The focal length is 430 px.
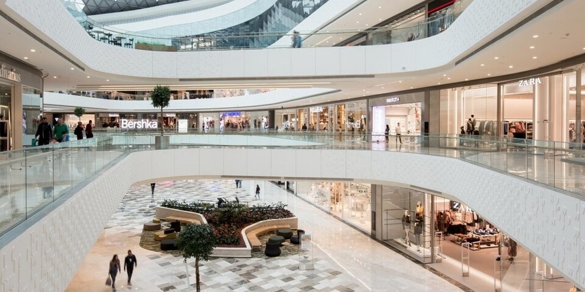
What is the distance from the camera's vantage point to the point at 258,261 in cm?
1925

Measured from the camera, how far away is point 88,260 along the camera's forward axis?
18766mm

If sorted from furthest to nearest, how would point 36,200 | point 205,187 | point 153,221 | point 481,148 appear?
point 205,187
point 153,221
point 481,148
point 36,200

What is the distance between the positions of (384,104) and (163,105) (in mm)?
13552

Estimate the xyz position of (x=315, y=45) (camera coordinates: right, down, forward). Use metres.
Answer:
(1.05, -4.52, 19.28)

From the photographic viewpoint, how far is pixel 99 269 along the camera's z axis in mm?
17641

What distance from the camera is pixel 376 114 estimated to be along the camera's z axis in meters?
27.8

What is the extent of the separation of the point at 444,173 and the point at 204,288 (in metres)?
9.60

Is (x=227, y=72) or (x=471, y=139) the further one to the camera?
(x=227, y=72)

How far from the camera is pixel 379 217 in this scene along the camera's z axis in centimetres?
2253

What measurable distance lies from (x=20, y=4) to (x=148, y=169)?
1103 cm

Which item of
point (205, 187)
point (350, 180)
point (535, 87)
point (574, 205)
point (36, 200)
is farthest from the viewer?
point (205, 187)

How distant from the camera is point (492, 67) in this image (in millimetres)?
14969

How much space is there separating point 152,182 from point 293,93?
51.9 ft

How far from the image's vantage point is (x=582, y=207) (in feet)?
18.7

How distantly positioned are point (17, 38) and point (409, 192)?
17421 mm

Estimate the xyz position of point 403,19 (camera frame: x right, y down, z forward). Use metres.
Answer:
(5.77, -6.56, 22.33)

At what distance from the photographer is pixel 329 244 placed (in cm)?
2173

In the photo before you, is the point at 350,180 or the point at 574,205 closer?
the point at 574,205

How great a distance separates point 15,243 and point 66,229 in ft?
6.14

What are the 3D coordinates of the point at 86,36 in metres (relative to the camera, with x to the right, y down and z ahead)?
(-7.20, -3.83, 15.05)

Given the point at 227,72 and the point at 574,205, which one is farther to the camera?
the point at 227,72

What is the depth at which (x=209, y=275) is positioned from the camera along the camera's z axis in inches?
687
